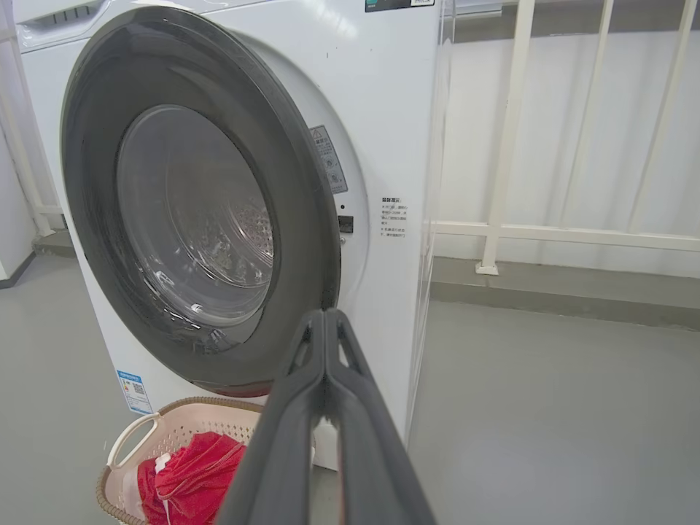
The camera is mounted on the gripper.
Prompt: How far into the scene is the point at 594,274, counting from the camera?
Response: From the lens, the point at 594,274 is about 1.365 meters away.

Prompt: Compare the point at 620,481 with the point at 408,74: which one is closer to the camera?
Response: Comparing the point at 620,481 and the point at 408,74, the smaller distance from the camera belongs to the point at 408,74.

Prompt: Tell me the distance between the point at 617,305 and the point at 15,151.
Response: The 3D distance between the point at 617,305 and the point at 15,151 comes to 2.790 meters.

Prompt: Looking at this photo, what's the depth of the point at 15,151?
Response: The z-distance from the camera to the point at 15,151 is 1.755 meters.

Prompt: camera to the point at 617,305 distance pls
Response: From the lens, the point at 617,305 is about 1.183 meters away.

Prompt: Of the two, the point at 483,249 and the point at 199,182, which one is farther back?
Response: Of the pair the point at 483,249 and the point at 199,182, the one farther out is the point at 483,249.

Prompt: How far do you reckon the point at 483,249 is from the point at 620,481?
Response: The distance from the point at 483,249 to the point at 620,481 is 0.920 meters.

